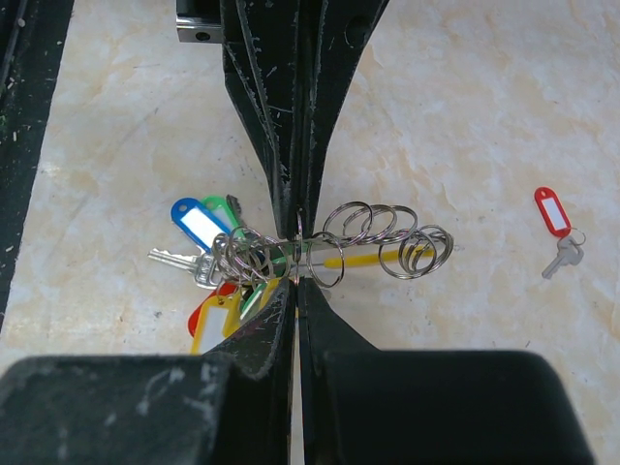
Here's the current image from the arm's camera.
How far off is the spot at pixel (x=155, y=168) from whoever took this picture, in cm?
26.8 cm

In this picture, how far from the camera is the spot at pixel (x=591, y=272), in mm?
330 mm

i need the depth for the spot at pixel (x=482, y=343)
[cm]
28.5 cm

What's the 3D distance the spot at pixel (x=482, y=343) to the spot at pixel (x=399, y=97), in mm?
219 mm

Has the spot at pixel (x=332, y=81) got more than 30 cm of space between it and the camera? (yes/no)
No

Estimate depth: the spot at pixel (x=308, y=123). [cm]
12.8 cm

